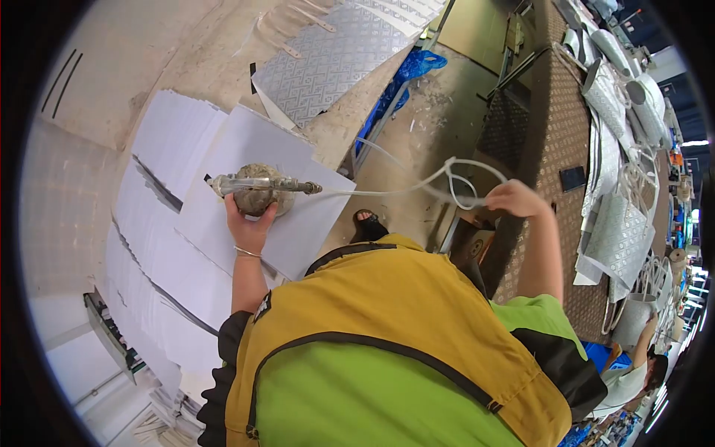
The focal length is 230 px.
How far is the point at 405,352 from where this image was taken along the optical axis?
16.7cm

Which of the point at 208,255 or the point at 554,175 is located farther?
the point at 554,175

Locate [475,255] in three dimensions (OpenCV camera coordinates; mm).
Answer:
(513, 172, 1002)

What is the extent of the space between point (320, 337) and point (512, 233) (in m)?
0.654

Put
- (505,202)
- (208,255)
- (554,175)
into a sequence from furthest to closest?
(554,175), (208,255), (505,202)

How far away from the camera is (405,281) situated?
224mm

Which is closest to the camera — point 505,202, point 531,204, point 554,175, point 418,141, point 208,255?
point 531,204

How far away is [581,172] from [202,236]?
4.041 ft

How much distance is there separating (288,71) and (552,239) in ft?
2.400

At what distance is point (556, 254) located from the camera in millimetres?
302

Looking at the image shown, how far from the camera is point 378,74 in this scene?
1.728ft

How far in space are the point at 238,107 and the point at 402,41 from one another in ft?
1.607

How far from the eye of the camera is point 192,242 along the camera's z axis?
48.1 centimetres

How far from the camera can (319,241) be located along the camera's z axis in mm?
507

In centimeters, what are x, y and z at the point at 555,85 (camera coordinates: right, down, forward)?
(74.1, -53.0, 55.2)

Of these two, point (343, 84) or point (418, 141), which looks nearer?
point (343, 84)

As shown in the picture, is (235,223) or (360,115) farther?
(360,115)

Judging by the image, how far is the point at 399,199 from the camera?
1.266m

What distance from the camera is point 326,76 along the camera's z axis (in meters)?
0.514

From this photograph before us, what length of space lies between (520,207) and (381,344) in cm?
35.5

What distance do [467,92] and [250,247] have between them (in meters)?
1.540

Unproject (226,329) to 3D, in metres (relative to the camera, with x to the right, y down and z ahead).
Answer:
(-0.181, 0.141, 0.227)

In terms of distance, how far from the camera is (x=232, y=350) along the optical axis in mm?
217
